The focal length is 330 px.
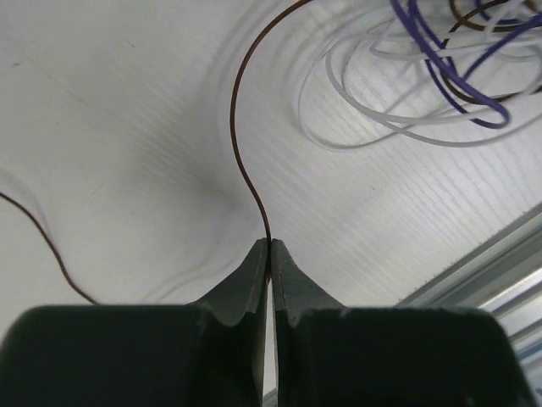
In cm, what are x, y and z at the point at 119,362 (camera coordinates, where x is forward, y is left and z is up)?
(3.1, 1.3, -1.4)

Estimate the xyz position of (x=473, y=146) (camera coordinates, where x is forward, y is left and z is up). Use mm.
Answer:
(142, -93, 29)

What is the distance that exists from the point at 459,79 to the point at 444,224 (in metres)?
0.072

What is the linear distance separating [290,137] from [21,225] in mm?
143

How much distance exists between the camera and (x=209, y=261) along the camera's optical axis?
180 millimetres

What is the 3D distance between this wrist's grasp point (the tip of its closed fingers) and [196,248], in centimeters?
4.2

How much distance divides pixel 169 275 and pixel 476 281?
17.4 cm

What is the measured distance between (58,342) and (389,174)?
0.478ft

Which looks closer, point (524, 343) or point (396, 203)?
point (396, 203)

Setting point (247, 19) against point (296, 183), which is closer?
point (247, 19)

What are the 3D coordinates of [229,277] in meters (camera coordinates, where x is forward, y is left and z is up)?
(0.100, 0.010, -0.020)

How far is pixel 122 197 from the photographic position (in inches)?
6.34

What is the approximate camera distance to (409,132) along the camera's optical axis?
0.463 feet

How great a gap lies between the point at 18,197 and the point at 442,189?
0.204 metres

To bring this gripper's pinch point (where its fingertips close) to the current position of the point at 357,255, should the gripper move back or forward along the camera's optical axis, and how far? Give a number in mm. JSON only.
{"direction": "forward", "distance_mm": 26}

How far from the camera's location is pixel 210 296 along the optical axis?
8.6cm

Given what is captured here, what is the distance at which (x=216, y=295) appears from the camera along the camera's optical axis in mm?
86

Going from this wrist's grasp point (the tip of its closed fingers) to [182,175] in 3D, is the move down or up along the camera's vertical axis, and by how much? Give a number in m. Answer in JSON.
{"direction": "up", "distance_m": 0.034}

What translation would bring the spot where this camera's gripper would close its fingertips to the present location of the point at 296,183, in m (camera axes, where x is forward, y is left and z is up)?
(0.005, -0.018, 0.030)

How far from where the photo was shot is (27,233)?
17.4 cm

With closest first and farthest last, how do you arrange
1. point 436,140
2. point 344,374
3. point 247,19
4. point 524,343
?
point 344,374, point 247,19, point 436,140, point 524,343

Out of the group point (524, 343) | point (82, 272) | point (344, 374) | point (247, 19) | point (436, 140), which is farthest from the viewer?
point (524, 343)

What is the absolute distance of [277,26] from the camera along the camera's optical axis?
122mm

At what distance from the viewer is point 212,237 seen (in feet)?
0.564

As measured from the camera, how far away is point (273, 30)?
0.402 ft

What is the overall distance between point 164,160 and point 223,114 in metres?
0.035

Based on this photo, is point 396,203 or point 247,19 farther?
point 396,203
